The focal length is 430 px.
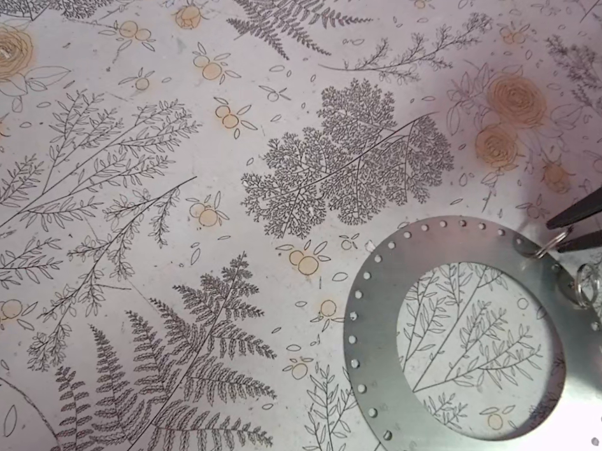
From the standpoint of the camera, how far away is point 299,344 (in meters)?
0.214

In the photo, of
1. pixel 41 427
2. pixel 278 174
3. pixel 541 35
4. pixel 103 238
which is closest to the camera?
pixel 41 427

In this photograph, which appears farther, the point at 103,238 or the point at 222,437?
the point at 103,238

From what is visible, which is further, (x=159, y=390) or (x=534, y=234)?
(x=534, y=234)

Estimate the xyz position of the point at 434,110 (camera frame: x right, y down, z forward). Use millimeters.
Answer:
(85, -68, 283)

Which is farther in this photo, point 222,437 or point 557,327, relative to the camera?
point 557,327

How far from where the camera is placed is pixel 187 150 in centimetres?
25.0

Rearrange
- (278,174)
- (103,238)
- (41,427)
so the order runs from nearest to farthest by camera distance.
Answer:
1. (41,427)
2. (103,238)
3. (278,174)

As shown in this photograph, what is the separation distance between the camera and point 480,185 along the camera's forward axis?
264 millimetres

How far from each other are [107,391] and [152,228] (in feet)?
0.264

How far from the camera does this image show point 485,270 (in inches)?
9.54

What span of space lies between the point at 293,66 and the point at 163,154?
0.101 metres

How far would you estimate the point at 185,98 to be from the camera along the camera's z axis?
264 millimetres

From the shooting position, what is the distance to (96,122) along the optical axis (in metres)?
0.250

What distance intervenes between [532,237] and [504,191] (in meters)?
0.030

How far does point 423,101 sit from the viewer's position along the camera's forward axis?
284 millimetres

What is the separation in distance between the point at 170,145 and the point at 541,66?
0.255 metres

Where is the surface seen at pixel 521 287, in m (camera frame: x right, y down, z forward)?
(0.122, 0.033, 0.241)

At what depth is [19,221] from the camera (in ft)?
0.728

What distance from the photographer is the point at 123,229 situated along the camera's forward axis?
0.743 feet

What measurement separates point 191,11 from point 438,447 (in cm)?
28.5

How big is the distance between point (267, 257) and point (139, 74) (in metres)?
0.137

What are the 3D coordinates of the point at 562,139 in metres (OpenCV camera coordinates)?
(0.167, -0.050, 0.286)
